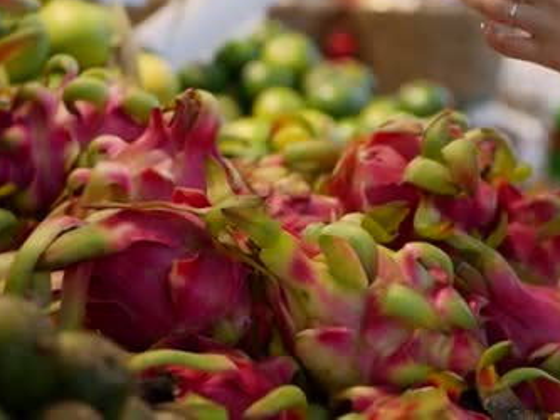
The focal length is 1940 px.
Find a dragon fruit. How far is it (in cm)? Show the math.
Pixel: (369, 308)
Edge pixels: (261, 259), (478, 355)
Apparent span = sqrt((478 - 261)**2 + (355 - 259)**2) = 237 px
Actual span ~ 13.5 cm
Depth = focal length * actual span / apparent span = 1940 * 13.5 / 237 = 110.5 cm
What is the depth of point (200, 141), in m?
1.19
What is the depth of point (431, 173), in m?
1.21
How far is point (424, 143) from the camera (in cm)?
124.3
